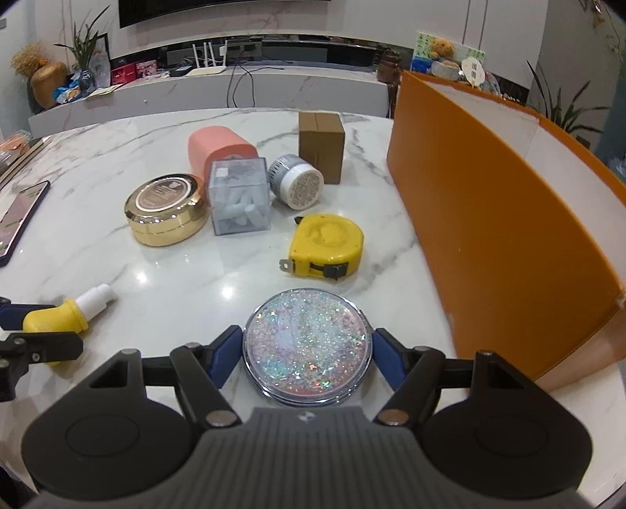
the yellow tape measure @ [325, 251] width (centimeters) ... 4.9
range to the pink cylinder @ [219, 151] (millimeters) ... 224
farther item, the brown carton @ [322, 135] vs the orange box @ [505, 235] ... brown carton
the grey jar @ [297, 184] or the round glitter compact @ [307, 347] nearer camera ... round glitter compact
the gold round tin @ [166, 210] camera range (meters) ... 0.207
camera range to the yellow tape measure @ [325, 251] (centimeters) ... 19.3
